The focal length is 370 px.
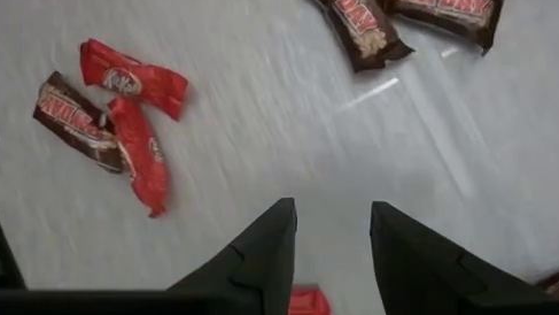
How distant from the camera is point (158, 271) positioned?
28.4 cm

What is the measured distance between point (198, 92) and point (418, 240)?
0.230 metres

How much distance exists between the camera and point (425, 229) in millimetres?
83

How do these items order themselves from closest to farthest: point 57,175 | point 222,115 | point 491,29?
1. point 491,29
2. point 222,115
3. point 57,175

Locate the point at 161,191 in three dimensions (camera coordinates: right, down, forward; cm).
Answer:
(-8.2, 2.4, 26.5)

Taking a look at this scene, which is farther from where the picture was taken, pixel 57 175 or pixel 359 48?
pixel 57 175

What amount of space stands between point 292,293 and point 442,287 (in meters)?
0.210

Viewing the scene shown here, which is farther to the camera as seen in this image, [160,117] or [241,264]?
[160,117]

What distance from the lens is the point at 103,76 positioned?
27.5 centimetres

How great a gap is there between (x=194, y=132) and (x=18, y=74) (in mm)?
157

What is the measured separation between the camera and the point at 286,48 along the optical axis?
0.266m

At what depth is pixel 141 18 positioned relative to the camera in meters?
0.287

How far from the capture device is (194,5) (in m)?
0.279

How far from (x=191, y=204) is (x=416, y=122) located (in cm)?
17.2

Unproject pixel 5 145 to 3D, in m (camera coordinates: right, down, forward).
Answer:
(-0.220, -0.010, 0.308)

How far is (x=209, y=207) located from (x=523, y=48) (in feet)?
0.798

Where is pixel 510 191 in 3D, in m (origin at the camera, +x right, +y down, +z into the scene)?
(0.153, 0.023, 0.237)

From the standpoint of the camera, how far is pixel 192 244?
279 millimetres

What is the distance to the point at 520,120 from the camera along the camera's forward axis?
236mm

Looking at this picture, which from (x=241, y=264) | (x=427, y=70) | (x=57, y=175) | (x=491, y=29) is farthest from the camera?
(x=57, y=175)

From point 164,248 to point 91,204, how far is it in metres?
0.069

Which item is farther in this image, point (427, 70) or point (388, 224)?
point (427, 70)

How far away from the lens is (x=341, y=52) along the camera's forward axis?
258 mm
